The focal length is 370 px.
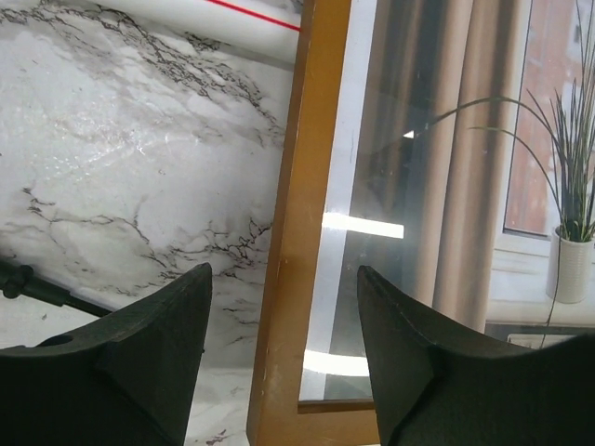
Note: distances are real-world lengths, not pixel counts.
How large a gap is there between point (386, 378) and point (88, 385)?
73 mm

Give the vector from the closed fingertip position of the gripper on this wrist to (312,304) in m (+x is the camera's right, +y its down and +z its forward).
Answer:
(0.013, 0.021, 0.039)

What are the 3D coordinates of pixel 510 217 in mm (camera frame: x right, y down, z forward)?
(137, -6, 236)

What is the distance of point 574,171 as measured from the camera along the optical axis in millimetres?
254

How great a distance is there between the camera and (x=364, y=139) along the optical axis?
196 mm

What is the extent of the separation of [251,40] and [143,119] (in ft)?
0.238

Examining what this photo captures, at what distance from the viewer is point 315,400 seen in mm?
190

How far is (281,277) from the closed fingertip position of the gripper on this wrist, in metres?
0.025

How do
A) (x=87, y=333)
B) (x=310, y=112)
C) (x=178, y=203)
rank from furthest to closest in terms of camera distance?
(x=178, y=203) → (x=310, y=112) → (x=87, y=333)

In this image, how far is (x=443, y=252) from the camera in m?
0.219

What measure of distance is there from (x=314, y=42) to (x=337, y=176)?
2.61 inches

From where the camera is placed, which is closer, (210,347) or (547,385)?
(547,385)

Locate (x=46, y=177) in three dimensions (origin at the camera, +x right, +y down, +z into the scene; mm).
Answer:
(-132, -26, 187)

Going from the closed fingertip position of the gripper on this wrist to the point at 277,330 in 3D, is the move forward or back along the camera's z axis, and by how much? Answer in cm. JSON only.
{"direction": "forward", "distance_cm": 2.5}

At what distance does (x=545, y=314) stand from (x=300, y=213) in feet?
0.655

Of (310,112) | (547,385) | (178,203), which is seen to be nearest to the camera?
(547,385)

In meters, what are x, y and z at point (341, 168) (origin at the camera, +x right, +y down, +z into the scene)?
(0.022, -0.031, 0.192)

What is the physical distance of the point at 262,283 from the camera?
0.763ft

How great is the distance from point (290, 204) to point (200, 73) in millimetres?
97

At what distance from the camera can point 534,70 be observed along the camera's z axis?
23.8 centimetres

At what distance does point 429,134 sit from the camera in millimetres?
211

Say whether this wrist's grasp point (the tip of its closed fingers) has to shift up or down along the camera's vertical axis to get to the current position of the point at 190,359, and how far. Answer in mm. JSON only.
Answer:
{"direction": "down", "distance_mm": 24}

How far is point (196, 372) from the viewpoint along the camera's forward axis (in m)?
0.128

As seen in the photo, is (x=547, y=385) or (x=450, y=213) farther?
(x=450, y=213)

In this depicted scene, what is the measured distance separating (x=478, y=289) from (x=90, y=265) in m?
0.231

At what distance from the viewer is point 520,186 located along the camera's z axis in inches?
9.31

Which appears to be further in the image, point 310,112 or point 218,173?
point 218,173
